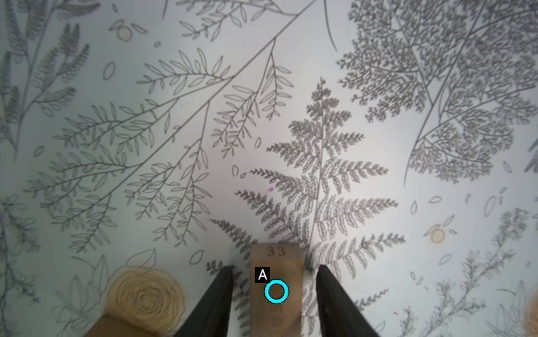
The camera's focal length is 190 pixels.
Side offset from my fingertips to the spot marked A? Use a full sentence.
Seen from the wrist camera, the spot marked A is offset from the fingertips by 0.2 cm right.
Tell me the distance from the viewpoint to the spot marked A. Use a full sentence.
Looking through the camera, the spot marked A is about 8.6 cm away.
